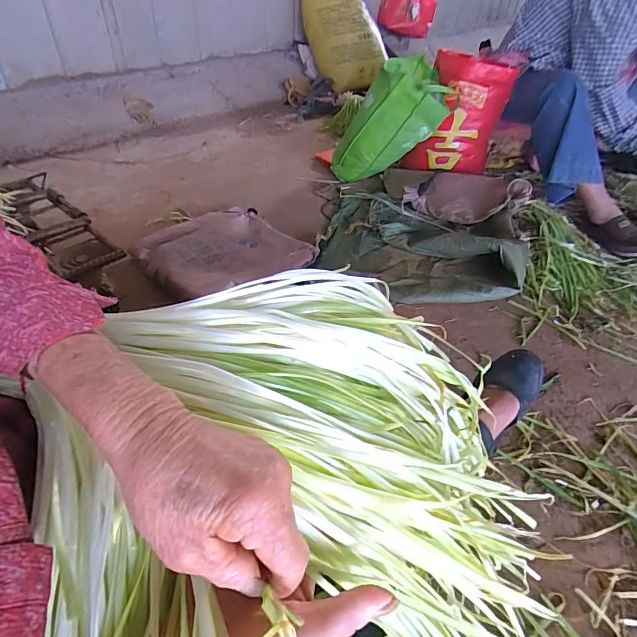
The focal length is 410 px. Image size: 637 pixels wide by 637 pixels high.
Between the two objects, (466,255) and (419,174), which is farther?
(419,174)

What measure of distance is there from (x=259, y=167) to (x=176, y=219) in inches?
16.96

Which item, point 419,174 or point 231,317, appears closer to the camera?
point 231,317

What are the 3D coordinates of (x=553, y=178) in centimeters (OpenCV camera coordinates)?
(62.9, -37.4, 110.4)

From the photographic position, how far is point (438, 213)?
117.5 cm

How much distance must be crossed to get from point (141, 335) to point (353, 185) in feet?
3.740

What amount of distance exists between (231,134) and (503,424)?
5.172 ft

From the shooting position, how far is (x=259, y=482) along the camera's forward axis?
0.190 m

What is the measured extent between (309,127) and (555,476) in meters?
1.657

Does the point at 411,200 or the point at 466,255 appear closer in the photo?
the point at 466,255

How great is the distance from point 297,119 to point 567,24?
108.4 cm

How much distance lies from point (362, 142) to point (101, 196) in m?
0.834

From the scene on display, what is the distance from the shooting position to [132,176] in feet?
4.692

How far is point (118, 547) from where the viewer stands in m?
0.240

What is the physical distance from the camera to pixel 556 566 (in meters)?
0.544

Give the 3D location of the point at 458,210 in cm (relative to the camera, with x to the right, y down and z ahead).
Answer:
(40.5, -31.2, 119.6)

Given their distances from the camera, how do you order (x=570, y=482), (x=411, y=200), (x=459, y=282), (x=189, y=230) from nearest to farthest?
(x=570, y=482) < (x=459, y=282) < (x=189, y=230) < (x=411, y=200)

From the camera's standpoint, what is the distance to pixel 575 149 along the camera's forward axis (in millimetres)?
1107

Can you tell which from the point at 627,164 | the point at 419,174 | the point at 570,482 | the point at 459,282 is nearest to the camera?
the point at 570,482

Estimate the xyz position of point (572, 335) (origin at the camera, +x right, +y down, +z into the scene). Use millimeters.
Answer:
(542, 36, 880)

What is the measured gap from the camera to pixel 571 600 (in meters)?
0.517

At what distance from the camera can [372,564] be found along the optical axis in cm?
25.3

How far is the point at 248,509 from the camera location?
0.183 meters
